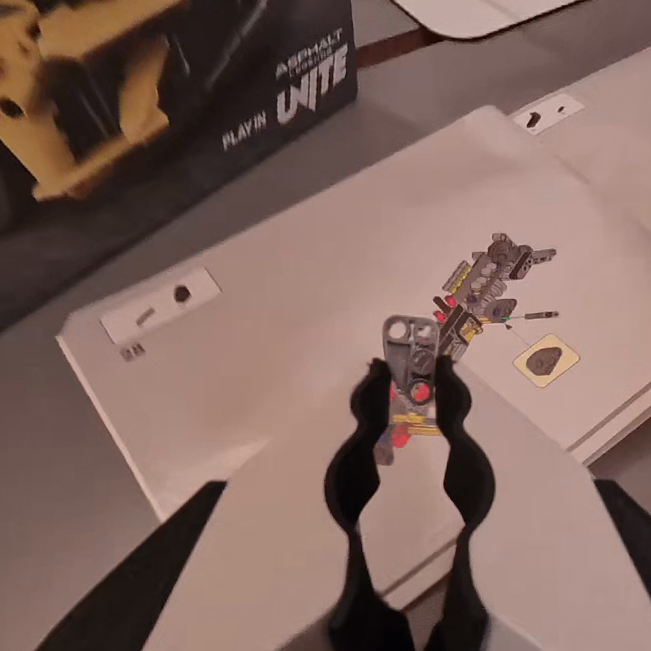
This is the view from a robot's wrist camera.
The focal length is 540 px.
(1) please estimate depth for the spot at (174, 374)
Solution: 256 mm
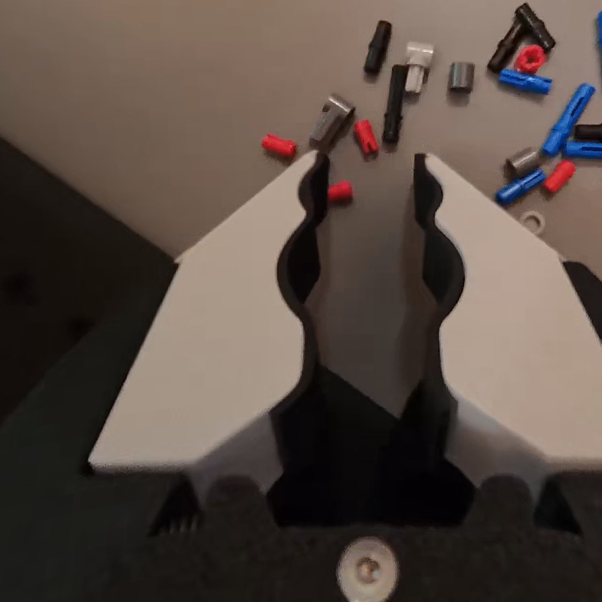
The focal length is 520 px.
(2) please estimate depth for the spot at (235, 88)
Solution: 162 mm
